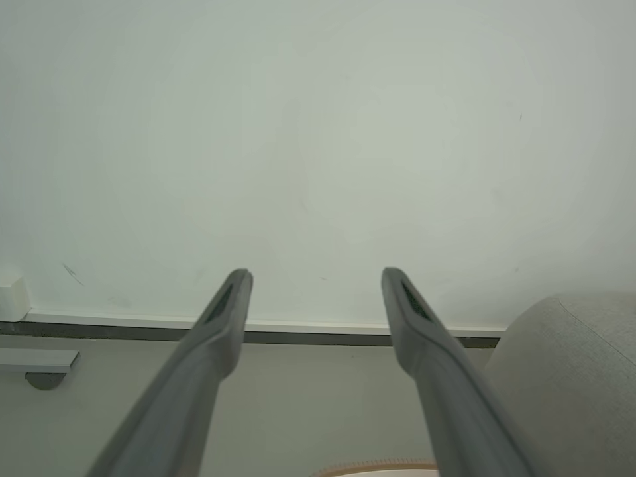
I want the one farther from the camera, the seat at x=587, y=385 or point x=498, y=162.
point x=498, y=162
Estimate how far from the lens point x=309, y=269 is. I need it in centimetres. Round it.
73 cm
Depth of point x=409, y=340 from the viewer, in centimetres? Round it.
9 cm
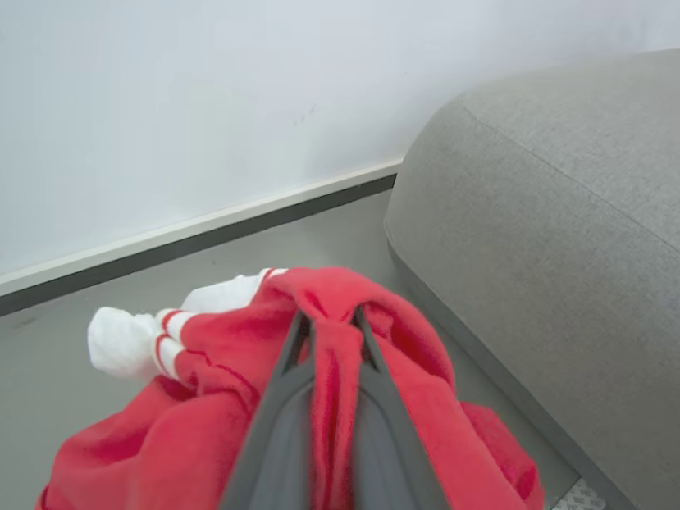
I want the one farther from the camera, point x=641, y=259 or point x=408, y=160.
point x=408, y=160
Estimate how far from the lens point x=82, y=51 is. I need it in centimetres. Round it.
42 cm
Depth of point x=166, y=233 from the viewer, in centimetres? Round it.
63 cm
